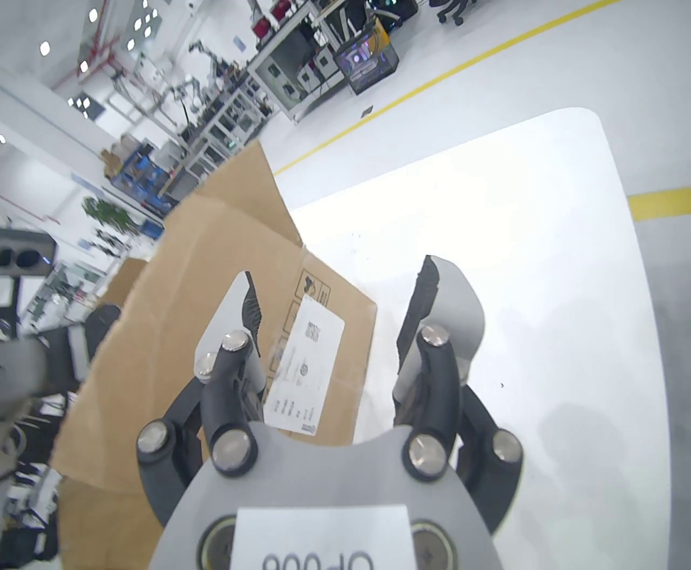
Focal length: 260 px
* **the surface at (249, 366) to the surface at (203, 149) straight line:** 5.65 m.
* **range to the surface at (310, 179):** 2.32 m.
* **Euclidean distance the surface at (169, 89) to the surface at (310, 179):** 4.43 m.
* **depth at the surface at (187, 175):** 4.99 m.
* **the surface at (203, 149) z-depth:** 4.66 m.
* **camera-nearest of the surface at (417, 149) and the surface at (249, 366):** The surface at (249, 366).
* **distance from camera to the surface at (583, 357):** 0.21 m.
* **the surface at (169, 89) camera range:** 4.57 m.
